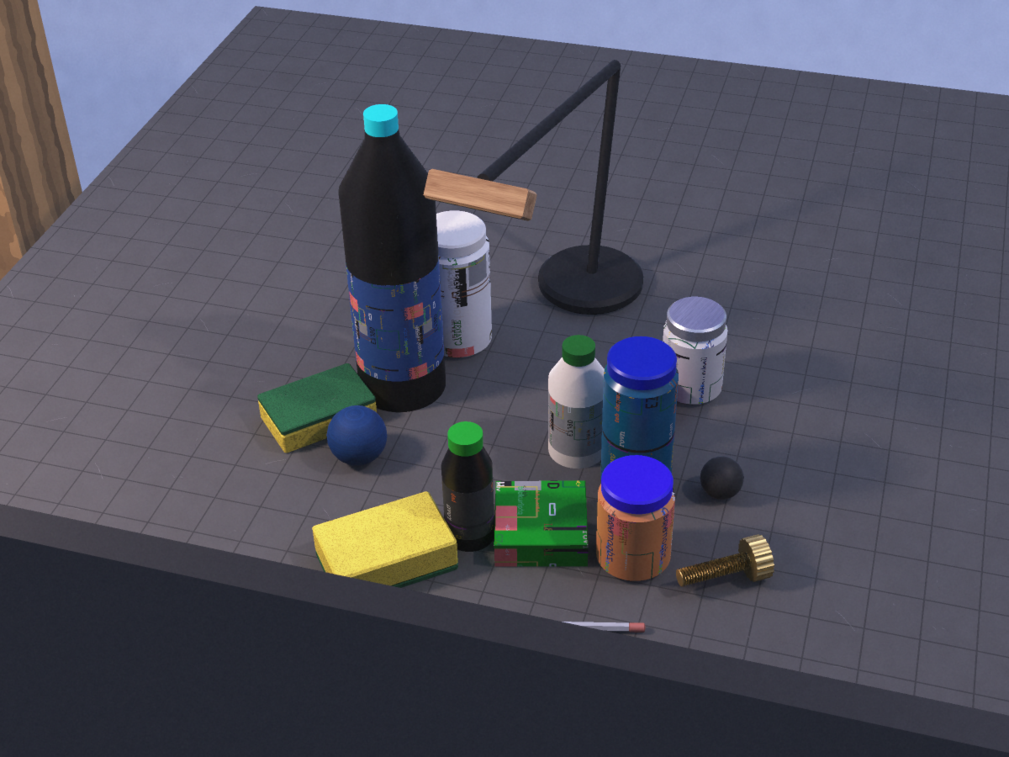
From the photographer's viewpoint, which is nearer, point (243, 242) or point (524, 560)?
point (524, 560)

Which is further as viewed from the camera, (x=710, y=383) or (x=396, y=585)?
(x=710, y=383)

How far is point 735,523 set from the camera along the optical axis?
135.6 centimetres

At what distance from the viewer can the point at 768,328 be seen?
157.5 cm

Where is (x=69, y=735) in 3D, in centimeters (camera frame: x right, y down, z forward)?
(-24.6, 20.2, 84.7)

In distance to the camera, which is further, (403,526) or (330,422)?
(330,422)

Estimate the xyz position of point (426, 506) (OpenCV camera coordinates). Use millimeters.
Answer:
(-69, 114, 1329)

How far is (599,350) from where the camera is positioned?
1.552 meters

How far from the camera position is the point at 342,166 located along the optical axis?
1838 mm

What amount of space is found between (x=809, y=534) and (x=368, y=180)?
50.5cm

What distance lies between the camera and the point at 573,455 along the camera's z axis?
140.5cm

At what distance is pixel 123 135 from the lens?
10.966 ft

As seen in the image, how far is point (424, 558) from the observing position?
1291mm

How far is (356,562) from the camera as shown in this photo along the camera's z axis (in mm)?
1279

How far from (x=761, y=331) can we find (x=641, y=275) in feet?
0.481

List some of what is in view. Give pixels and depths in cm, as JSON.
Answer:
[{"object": "jar", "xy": [697, 347], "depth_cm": 143.0}, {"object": "sponge", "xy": [312, 405], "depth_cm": 144.7}]

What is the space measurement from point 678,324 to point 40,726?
2.498 ft

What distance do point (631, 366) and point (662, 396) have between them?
3.8 cm
